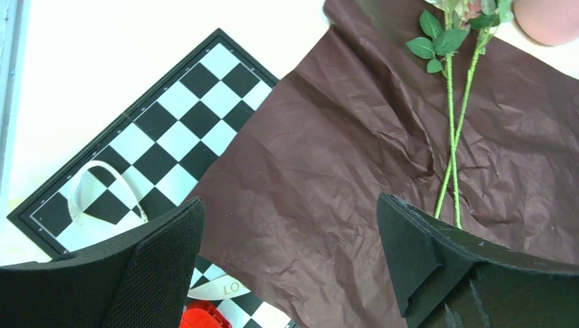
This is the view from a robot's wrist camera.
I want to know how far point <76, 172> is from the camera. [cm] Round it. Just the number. 32
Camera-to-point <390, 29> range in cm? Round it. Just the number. 42
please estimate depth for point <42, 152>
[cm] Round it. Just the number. 34
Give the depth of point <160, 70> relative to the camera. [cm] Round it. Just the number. 38
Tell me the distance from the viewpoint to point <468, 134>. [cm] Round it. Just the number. 42
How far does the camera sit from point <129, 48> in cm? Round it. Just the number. 37
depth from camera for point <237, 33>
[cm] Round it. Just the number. 40
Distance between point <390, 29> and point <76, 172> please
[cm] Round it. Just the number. 44
